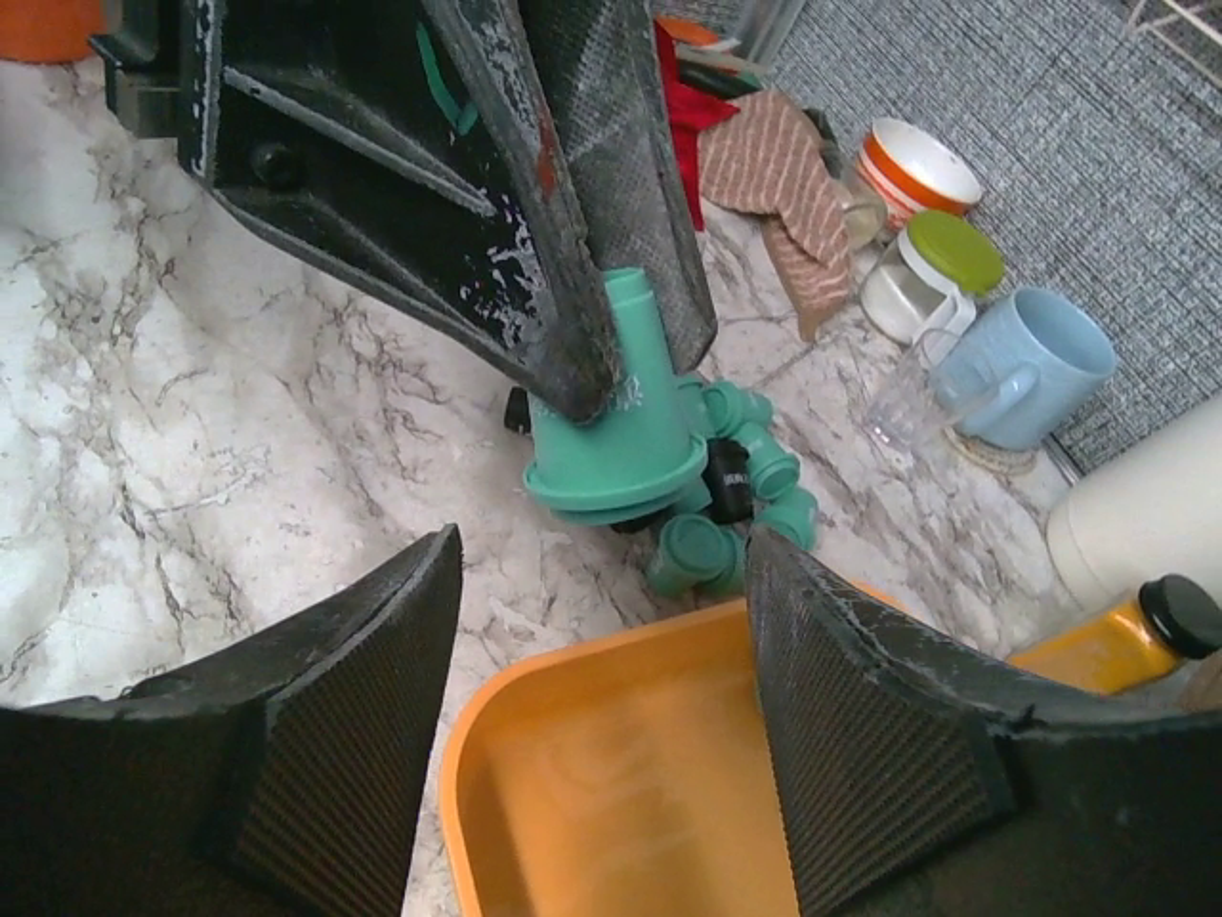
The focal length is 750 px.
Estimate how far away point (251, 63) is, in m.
0.12
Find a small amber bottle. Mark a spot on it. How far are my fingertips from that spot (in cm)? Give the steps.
Where the fingertips would meet: at (586, 553), depth ≈ 14.9 cm
Small amber bottle: at (1135, 644), depth ≈ 39.0 cm
Ahead = object depth - fingertip depth = 39.0 - 14.9 = 24.1 cm
Right of the fingertips ≈ 27.9 cm
Down from the fingertips ≈ 7.8 cm
Straight-line distance = √(ahead² + right² + down²) = √(24.1² + 27.9² + 7.8²) = 37.7 cm
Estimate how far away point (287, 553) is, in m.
0.35
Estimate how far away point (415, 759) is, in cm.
11.1
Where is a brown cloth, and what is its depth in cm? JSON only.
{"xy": [760, 163], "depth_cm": 62.9}
